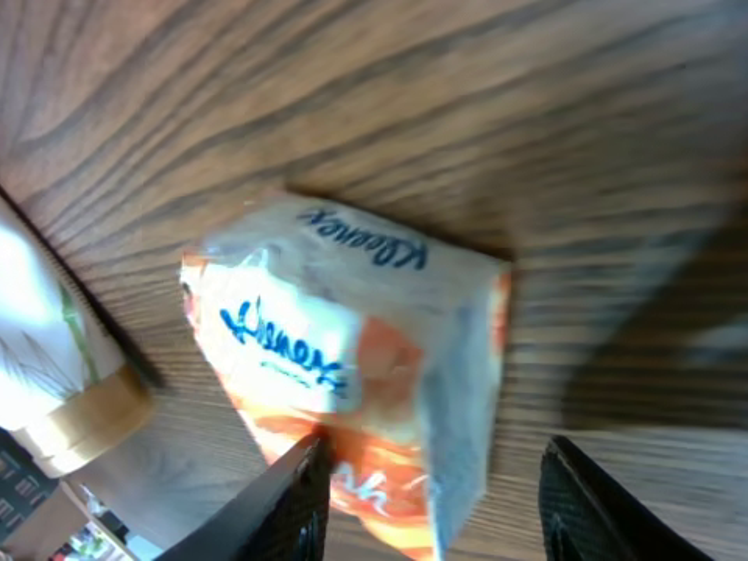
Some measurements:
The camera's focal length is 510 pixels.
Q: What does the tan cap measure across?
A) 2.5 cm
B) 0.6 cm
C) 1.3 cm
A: A)
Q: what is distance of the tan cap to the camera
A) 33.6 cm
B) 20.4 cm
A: B)
